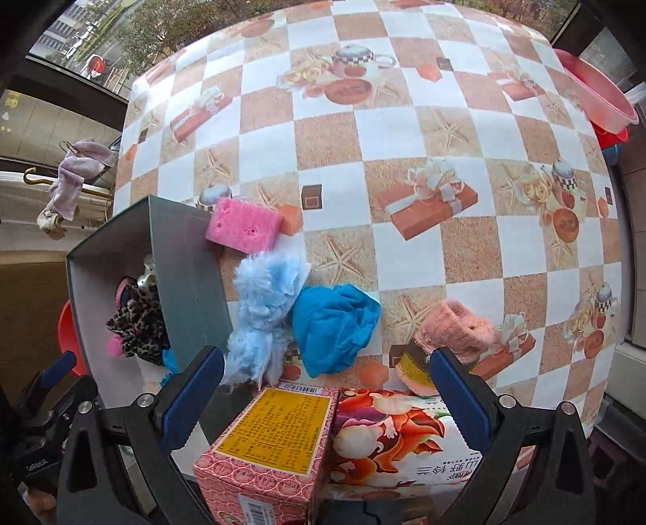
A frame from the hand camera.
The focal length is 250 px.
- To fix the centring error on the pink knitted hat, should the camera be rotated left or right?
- right
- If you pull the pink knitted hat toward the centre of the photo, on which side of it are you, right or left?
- left
